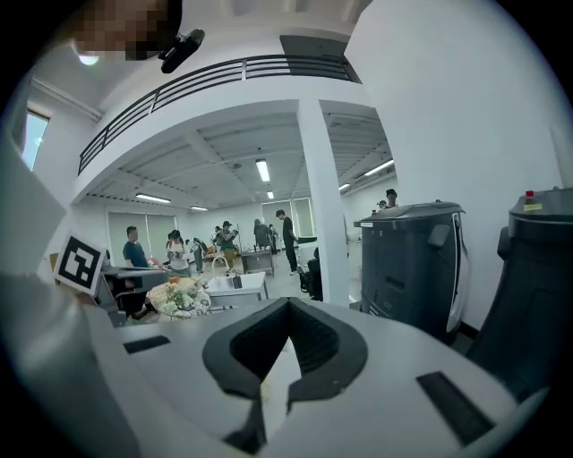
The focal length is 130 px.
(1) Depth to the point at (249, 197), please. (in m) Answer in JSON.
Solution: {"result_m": 4.46}
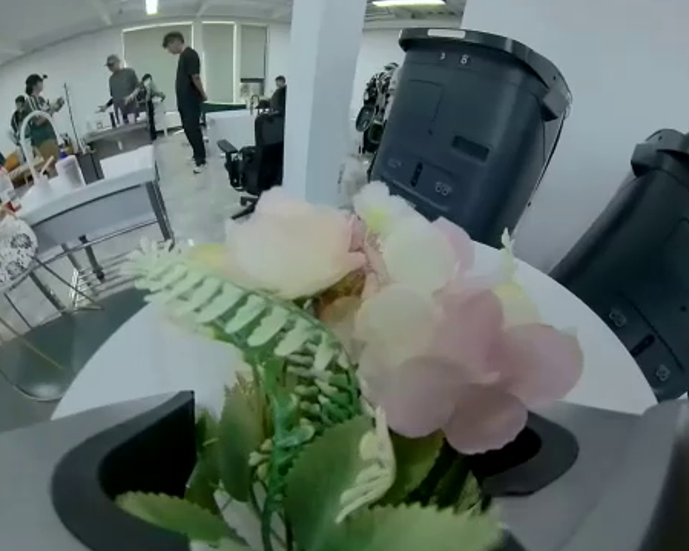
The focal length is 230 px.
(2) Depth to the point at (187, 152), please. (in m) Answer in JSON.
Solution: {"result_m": 3.13}
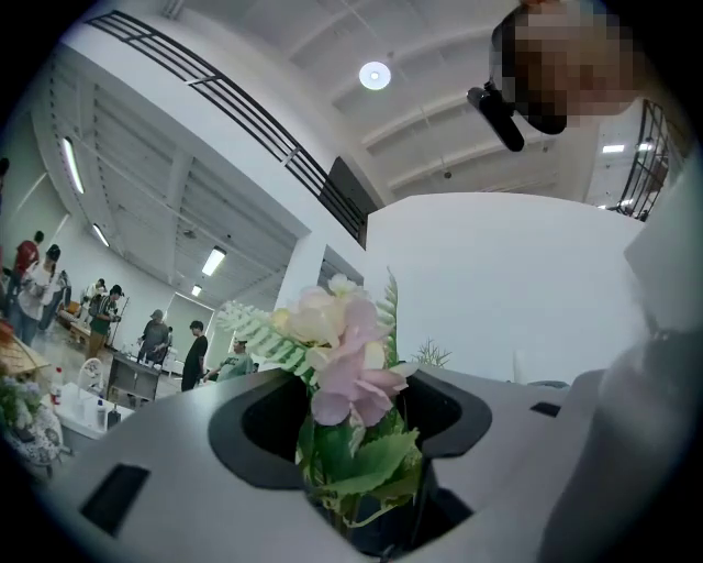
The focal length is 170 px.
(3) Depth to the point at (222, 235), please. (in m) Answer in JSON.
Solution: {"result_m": 2.05}
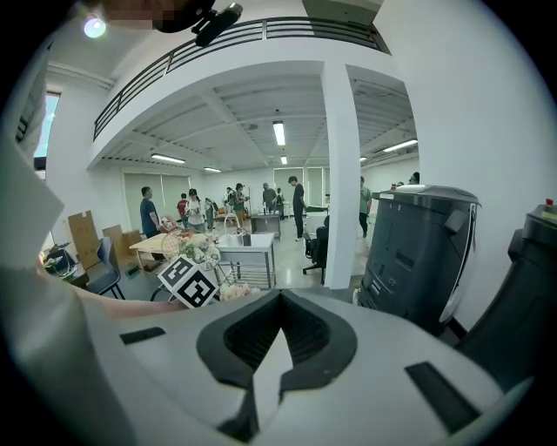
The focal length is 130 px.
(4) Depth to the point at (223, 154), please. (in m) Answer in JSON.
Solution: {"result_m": 4.16}
